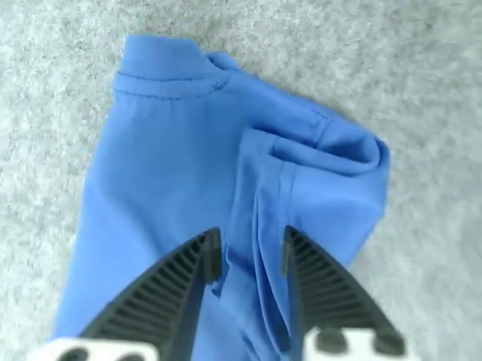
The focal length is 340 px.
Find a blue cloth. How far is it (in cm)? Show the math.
Pixel: (206, 147)
Edge pixels: (85, 181), (365, 239)
Size in the image = √((365 - 85)² + (239 - 181)²) = 286 px
Physical size ≈ 13.9 cm
Distance = focal length · physical size / size in the image = 340 · 13.9 / 286 = 16.5 cm
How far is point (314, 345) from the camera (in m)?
0.073
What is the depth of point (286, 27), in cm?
17.5
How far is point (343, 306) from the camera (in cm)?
8.5
